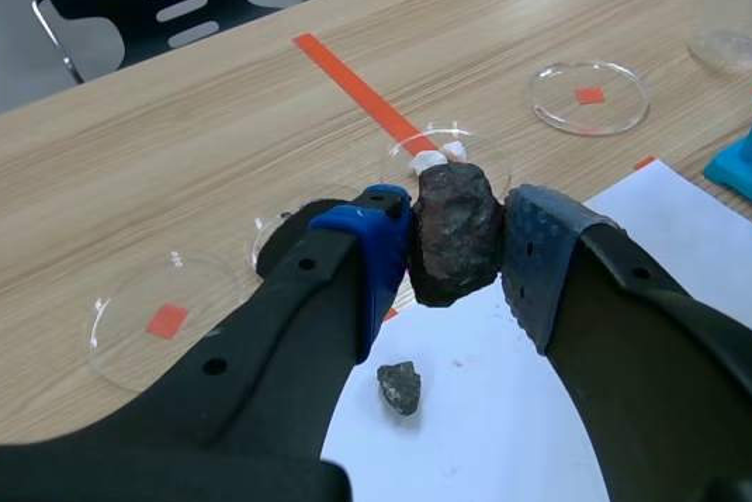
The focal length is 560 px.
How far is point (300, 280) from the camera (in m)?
0.10
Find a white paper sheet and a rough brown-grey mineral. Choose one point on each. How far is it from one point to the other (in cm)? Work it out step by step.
White paper sheet: at (494, 452), depth ≈ 25.8 cm
Rough brown-grey mineral: at (460, 220), depth ≈ 13.1 cm
Difference in the image plane ≈ 11.7 cm
Depth difference = 25.8 - 13.1 = 12.7 cm
Straight-line distance = √(difference in the image plane² + depth difference²) = √(11.7² + 12.7²) = 17.3 cm
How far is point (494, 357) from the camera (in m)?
0.29
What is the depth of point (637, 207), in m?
0.35
